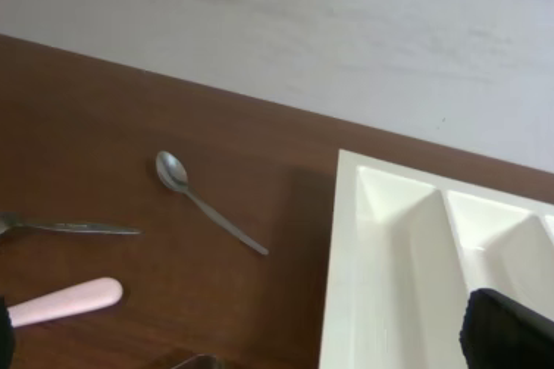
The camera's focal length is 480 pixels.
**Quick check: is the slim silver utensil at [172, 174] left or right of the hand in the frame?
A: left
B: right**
A

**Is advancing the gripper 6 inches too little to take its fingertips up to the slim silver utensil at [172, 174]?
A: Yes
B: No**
A

